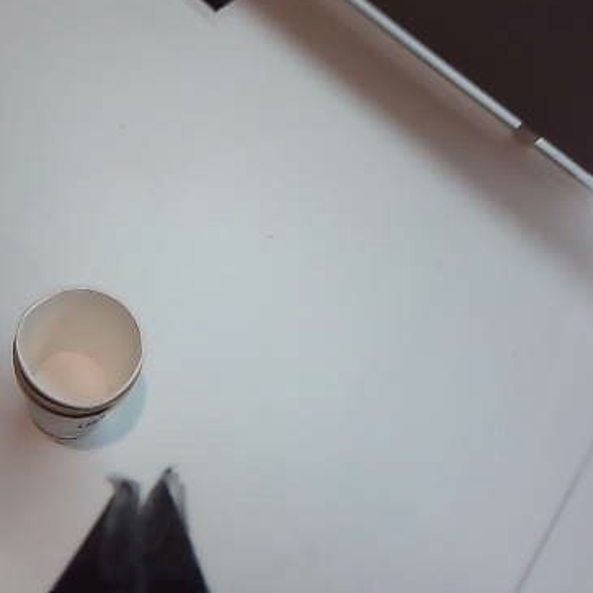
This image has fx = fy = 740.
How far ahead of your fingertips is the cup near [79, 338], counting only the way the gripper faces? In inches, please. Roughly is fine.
12in.

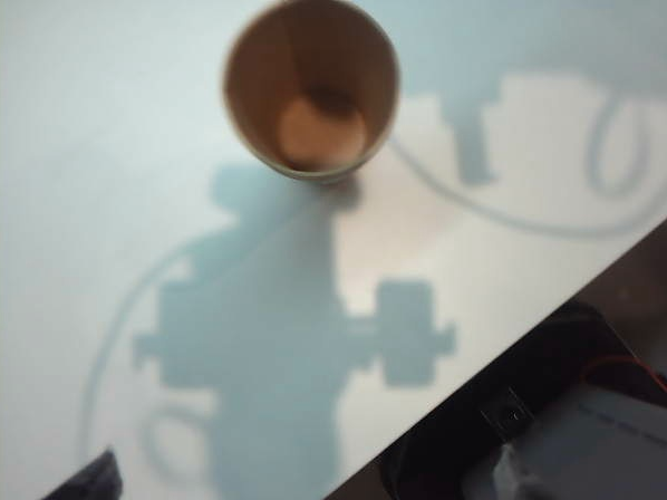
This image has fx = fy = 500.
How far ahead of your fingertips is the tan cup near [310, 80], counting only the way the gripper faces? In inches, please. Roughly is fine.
9in.

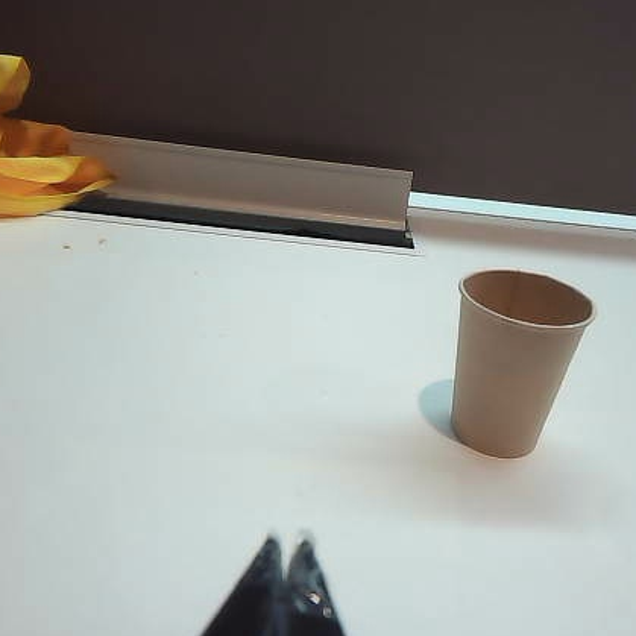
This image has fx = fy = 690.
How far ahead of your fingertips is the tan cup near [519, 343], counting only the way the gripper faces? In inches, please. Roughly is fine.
9in.

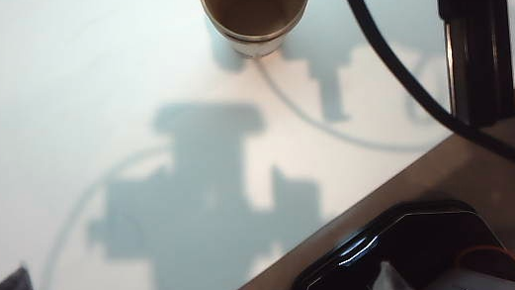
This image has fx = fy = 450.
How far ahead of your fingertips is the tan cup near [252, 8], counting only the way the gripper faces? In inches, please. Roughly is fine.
13in.

